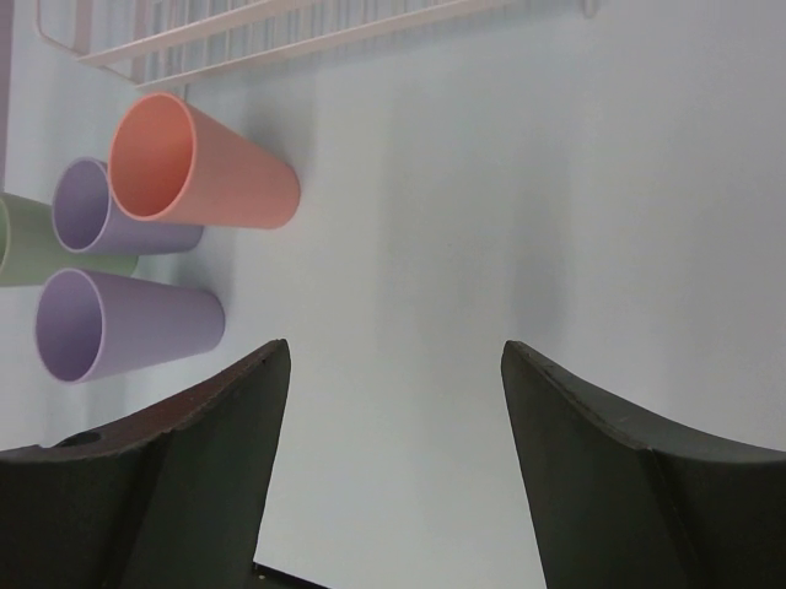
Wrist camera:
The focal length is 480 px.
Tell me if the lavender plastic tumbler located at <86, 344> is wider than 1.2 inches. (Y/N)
Y
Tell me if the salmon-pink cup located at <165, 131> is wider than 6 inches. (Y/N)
N
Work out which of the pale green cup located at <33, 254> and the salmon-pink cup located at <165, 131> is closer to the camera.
The salmon-pink cup is nearer.
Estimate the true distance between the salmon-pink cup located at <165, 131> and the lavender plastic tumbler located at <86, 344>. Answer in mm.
Around 183 millimeters, point to point.
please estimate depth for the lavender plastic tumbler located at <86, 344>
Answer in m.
I'd say 0.386 meters.
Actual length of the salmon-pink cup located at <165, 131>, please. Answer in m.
Around 0.131 meters long.
